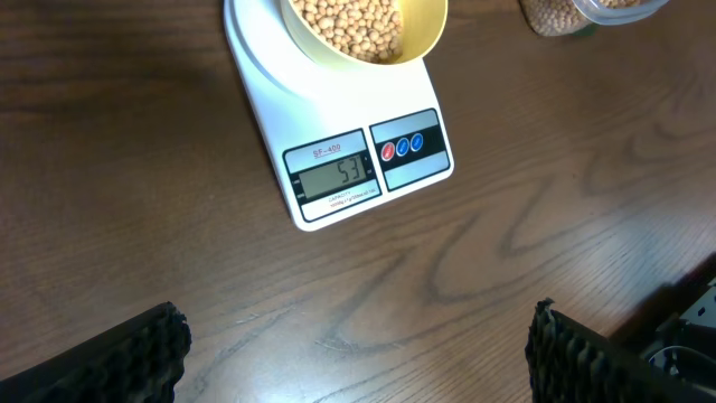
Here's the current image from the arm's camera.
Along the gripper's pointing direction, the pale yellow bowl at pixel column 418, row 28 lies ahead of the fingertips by 22.7 cm.
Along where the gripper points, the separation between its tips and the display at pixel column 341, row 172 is 18.9 cm.
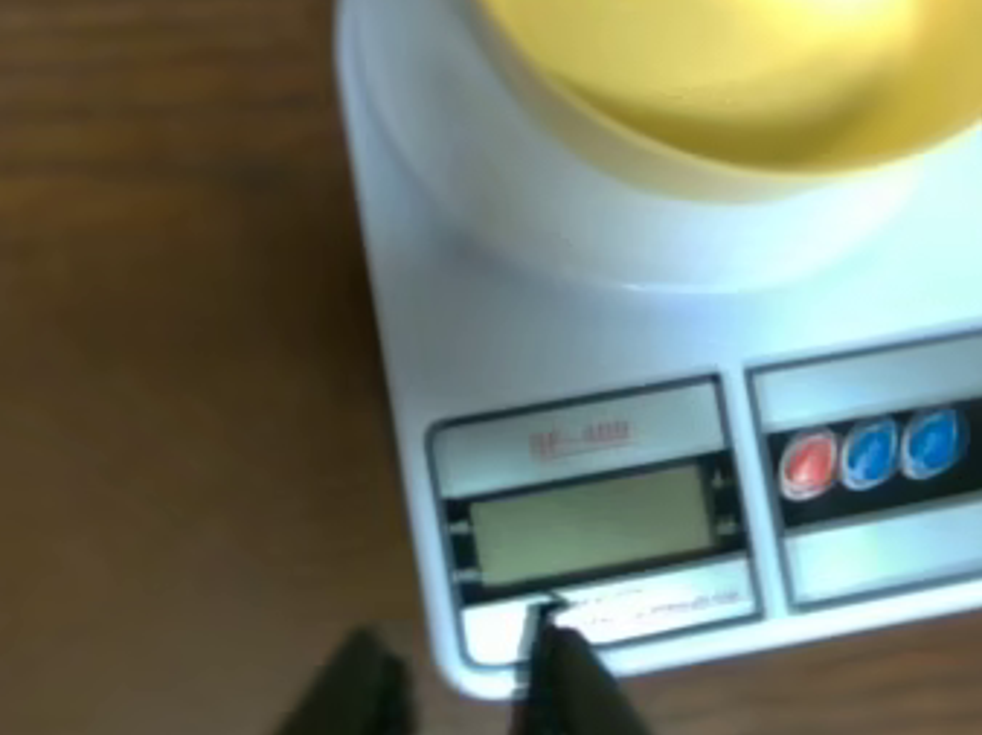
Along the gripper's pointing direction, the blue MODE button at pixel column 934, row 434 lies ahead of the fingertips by 11.3 cm.
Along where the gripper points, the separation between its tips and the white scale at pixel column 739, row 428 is 11.2 cm.
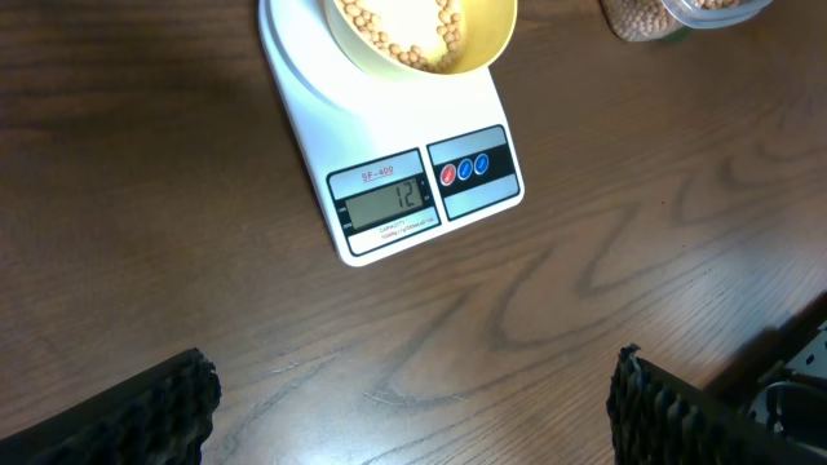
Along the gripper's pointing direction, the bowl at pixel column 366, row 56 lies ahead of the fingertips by 17.4 cm.
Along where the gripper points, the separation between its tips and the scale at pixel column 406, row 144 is 20.9 cm.
